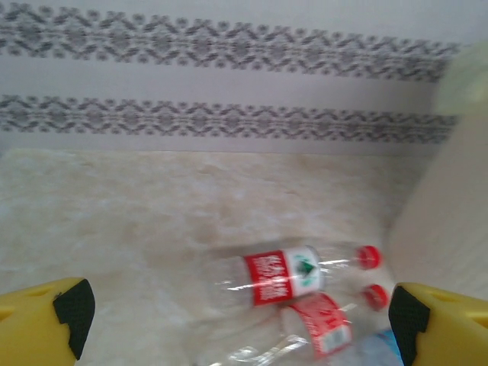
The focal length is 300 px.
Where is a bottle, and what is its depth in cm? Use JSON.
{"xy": [310, 329], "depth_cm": 30.3}
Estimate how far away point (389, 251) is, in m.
0.447
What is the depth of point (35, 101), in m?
0.482
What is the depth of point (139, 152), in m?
0.569
